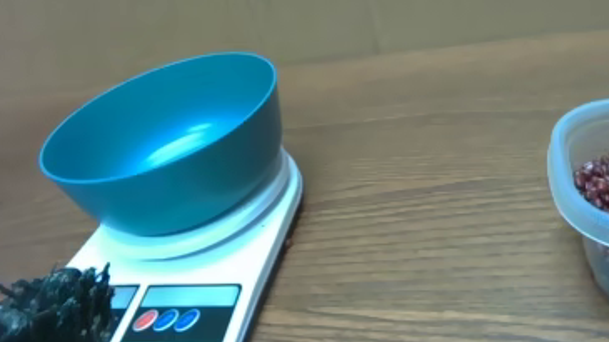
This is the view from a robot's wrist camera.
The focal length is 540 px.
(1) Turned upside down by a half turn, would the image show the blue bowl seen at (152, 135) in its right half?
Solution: Yes.
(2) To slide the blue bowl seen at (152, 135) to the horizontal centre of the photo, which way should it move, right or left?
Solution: Right.
